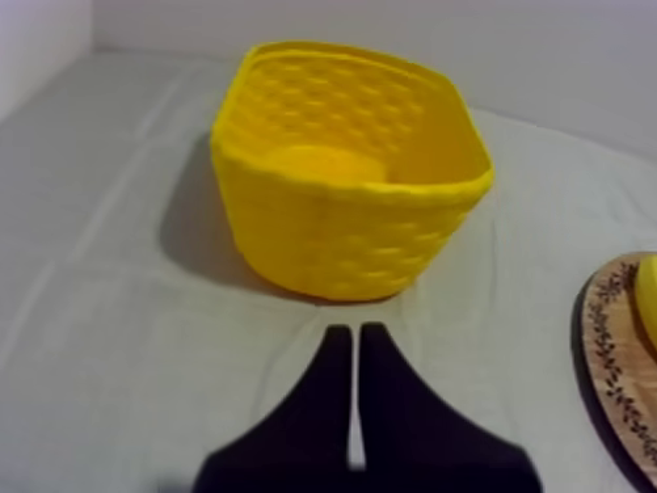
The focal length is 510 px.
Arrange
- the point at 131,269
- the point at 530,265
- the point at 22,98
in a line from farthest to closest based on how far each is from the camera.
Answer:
the point at 22,98
the point at 530,265
the point at 131,269

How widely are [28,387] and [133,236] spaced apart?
161 millimetres

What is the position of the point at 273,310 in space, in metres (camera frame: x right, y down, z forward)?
(-0.040, 0.046, 0.369)

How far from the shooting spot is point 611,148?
67.0cm

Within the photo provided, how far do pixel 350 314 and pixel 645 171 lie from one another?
553 mm

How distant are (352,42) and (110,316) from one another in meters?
0.472

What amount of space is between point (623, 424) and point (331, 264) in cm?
24.6

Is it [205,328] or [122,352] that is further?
[205,328]

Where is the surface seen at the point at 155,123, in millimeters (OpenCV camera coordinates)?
(-197, -139, 540)

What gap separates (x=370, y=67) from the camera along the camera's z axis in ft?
1.533

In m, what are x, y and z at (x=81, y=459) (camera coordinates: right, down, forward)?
(-0.147, 0.125, 0.255)

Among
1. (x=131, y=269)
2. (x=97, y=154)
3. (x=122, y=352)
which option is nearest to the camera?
(x=122, y=352)

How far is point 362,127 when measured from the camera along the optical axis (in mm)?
506

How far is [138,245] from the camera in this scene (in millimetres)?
397

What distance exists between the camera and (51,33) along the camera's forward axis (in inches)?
22.01

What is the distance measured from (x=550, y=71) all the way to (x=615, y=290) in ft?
1.142

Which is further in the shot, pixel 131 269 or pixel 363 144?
pixel 363 144

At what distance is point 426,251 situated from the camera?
0.350 meters

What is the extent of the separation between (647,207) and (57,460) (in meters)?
0.683

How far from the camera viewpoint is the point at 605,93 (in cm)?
62.2

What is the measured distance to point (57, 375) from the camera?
295 mm

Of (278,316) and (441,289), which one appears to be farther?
(441,289)

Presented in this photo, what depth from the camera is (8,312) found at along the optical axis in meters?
0.324
